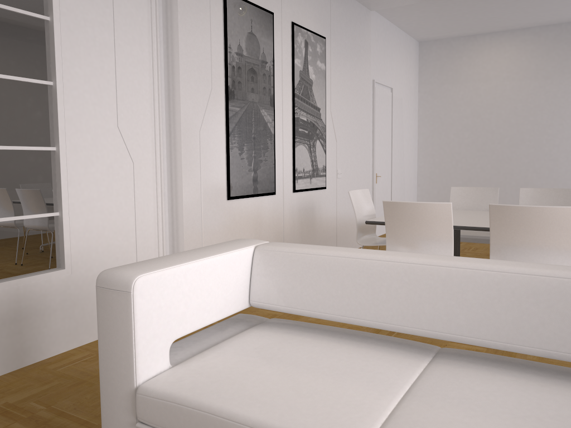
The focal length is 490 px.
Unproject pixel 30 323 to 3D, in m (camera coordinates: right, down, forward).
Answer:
(-1.53, 0.72, 2.97)

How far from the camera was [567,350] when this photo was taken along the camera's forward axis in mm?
1463

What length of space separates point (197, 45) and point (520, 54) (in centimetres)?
693

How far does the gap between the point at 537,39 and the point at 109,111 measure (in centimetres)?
789

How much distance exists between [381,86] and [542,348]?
6877mm

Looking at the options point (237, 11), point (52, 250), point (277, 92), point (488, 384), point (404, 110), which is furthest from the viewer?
point (404, 110)

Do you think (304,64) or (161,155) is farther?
(304,64)

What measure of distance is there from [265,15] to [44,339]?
335 centimetres

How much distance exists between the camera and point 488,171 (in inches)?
359

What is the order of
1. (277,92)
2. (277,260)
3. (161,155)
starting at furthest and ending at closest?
1. (277,92)
2. (161,155)
3. (277,260)

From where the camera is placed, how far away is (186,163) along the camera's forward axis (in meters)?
3.85

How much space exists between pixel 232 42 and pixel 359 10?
120 inches

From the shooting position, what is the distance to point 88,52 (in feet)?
10.6

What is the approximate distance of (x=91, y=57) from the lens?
327 cm

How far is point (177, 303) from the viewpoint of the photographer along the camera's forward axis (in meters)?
1.69

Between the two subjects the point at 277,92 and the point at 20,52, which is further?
the point at 277,92

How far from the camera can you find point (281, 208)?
200 inches

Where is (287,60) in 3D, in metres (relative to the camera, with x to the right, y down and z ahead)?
(0.02, -1.47, 5.09)

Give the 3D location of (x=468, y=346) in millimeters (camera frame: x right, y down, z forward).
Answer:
(1182, 924, 3201)

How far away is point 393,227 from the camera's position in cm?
350

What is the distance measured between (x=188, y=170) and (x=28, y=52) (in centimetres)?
136

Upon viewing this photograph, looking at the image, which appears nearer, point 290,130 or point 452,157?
point 290,130

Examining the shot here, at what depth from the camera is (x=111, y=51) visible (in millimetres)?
3400
